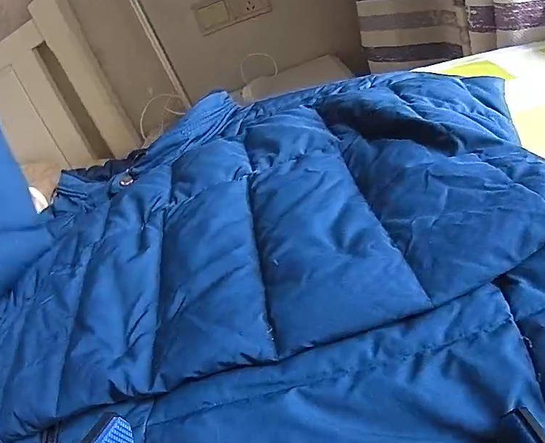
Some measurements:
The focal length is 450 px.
- Does pixel (460, 229) appear deeper in the image than pixel (42, 45)? (Y/N)
= N
- I want to know how far pixel (183, 184) is from the camera. Answer in cm. Just the number.
= 25.5
- Tell me which of pixel (255, 287) and pixel (133, 1) is more distant from the lens.
= pixel (133, 1)
- Is pixel (493, 295) less than 20 centimeters away from where the picture was taken? (Y/N)
= Y
- Tell me the distance from the viewpoint to pixel (432, 225). Answer in cm. Just the number.
= 15.5
